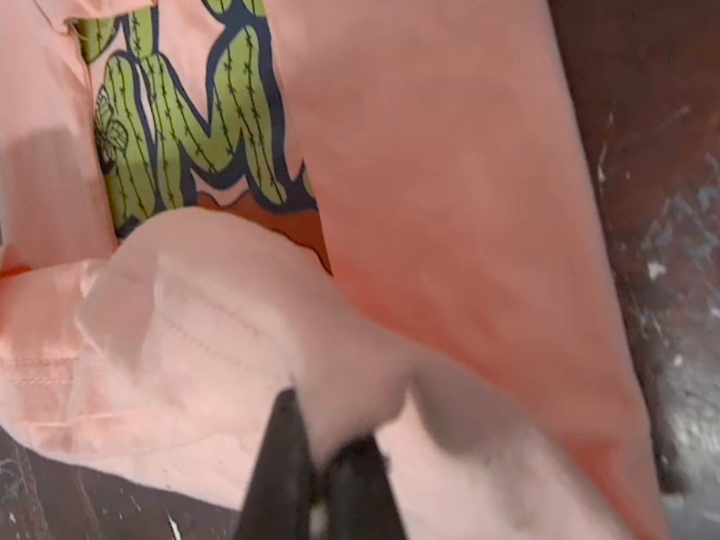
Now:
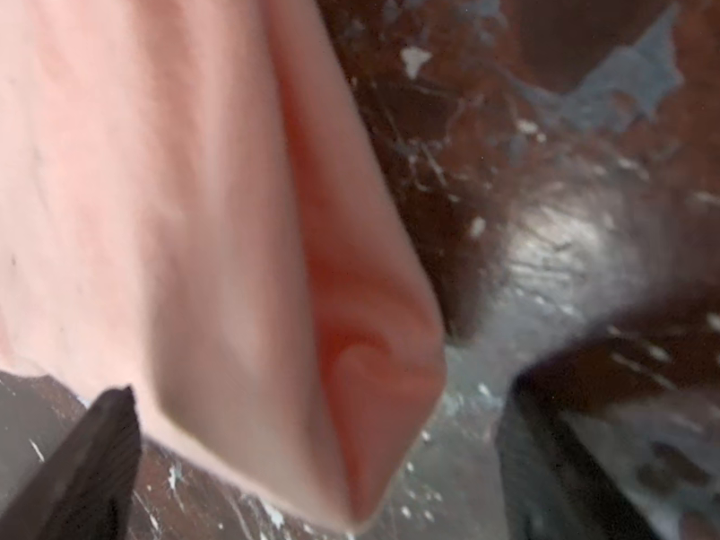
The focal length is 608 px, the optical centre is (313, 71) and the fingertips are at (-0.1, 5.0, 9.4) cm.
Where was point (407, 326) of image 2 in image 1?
[639, 446]
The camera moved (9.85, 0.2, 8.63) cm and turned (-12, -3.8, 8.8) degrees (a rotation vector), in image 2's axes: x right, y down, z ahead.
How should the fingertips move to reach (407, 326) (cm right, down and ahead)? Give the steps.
Match in image 1: (639, 446)
Lens distortion: small
With the camera's turn undone = (639, 446) rotated by (12, 3.8, -8.8) degrees = (702, 247)
Disparity in x = 702 − 407 = 295 px
Pixels from centre = 702 − 313 = 389 px
Depth = (focal length × move right − pixels from centre × move ahead) / disparity = (608 × 9.85 − 389 × 8.63) / 295 = (5988.8 − 3357.07) / 295 = 2631.73 / 295 = 8.9 cm
Right of the camera ≈ 1.4 cm
Down from the camera ≈ 3.5 cm
Offset = (right, down, depth) − fingertips = (1.4, 3.5, 8.9) − (-0.1, 5.0, 9.4) = (1.5, -1.5, -0.5) cm
Would closing now pinch that exact spot? maybe
